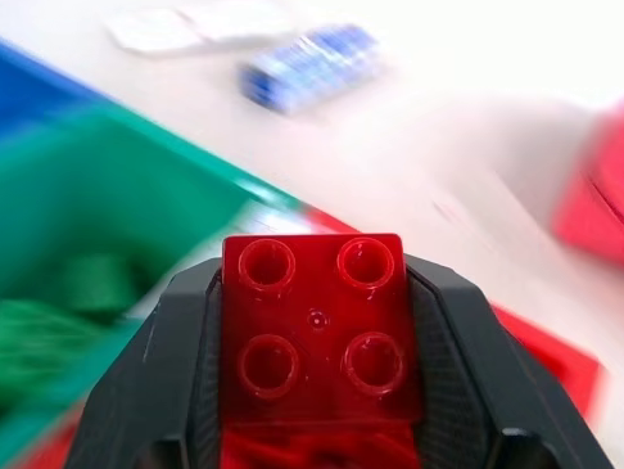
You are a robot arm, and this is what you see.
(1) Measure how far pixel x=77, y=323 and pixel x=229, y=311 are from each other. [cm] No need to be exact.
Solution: approx. 13 centimetres
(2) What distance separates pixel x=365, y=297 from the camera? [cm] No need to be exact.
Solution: approx. 8 centimetres
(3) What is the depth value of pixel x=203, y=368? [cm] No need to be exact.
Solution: approx. 6 centimetres
